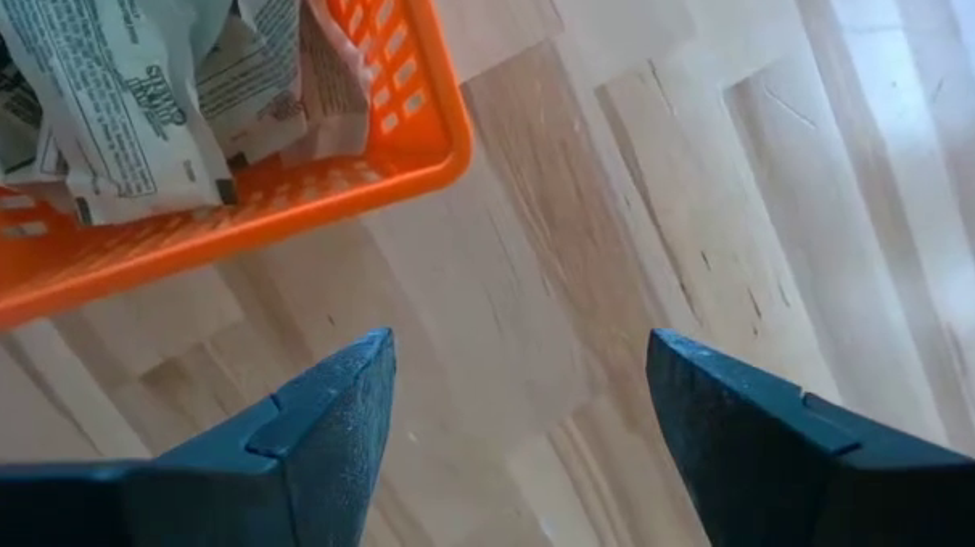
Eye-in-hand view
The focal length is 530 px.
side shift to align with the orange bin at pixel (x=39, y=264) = 11.3 centimetres to the left
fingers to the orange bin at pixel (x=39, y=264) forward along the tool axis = 1.7 centimetres
